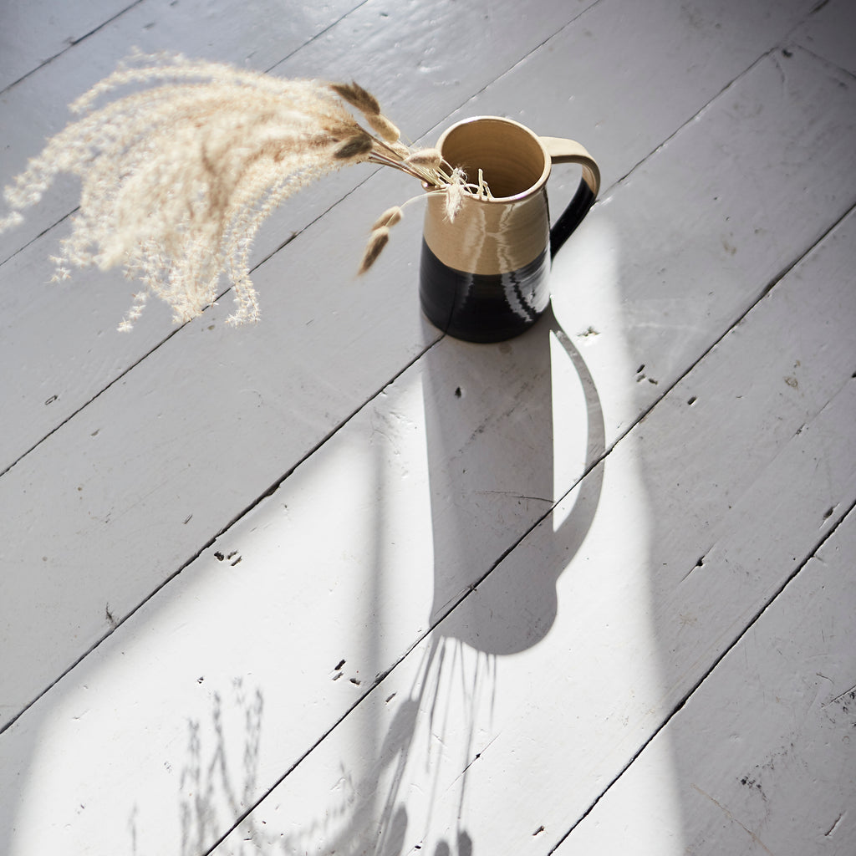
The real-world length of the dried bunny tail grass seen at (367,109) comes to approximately 64 mm.
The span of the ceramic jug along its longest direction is 189 mm.
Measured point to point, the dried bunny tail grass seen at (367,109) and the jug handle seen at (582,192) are 239 mm apart.
